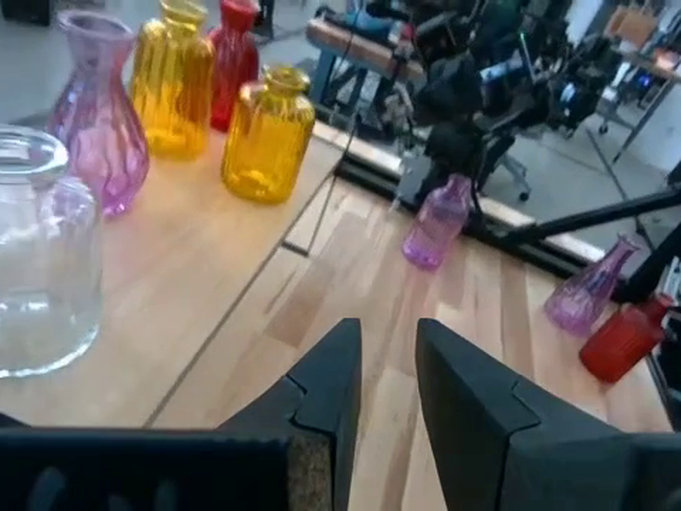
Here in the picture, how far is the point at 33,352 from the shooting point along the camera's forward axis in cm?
19.8

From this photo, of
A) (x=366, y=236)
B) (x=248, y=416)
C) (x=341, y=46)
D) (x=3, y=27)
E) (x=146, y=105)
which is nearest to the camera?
(x=248, y=416)

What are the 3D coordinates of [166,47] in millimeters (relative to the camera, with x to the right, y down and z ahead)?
(-122, -146, 324)

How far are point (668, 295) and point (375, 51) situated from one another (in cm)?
141.5

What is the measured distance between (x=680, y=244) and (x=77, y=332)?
0.788m

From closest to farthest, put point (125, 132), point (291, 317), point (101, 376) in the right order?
point (101, 376)
point (125, 132)
point (291, 317)

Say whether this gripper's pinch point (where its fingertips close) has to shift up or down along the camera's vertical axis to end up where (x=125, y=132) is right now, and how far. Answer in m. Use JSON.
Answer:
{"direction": "up", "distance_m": 0.092}

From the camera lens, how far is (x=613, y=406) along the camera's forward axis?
538 millimetres

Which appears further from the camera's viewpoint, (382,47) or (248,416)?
(382,47)

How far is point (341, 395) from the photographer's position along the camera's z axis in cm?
6.8

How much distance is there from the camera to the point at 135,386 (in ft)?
0.694

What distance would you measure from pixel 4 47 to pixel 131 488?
3353 millimetres

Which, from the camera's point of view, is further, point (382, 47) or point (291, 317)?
point (382, 47)

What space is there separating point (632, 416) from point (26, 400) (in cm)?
60.5

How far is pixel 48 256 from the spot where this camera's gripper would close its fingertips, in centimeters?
14.4

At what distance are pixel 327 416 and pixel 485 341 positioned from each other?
537mm

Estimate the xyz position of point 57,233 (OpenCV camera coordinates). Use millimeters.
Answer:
(-109, -8, 178)

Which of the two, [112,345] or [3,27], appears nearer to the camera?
[112,345]

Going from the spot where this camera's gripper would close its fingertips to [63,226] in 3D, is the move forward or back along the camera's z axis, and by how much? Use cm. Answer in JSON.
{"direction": "forward", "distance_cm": 7.0}

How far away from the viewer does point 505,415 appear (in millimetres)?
62

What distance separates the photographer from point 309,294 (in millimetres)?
523

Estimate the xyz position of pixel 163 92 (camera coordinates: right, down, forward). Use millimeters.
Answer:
(-129, -118, 338)

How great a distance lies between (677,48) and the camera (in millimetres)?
4779

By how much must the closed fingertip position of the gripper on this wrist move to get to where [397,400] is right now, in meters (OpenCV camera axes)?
(0.043, 0.121, 0.335)

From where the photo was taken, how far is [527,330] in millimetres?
608

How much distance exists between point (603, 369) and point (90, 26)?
626 millimetres

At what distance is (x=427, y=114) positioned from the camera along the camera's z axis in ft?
1.711
